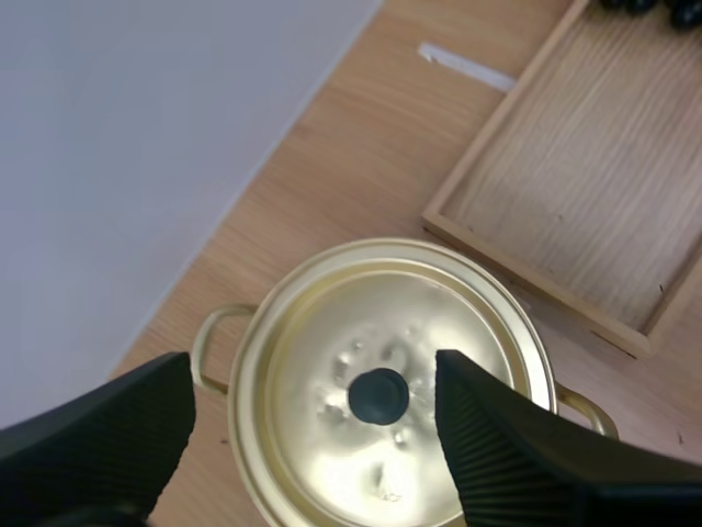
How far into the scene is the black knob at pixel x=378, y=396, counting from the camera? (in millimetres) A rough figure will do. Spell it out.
One hundred ninety-four millimetres
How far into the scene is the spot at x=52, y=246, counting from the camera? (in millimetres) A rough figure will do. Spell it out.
Two hundred forty-seven millimetres
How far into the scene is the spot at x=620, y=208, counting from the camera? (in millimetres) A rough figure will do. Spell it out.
Two hundred seventy-seven millimetres
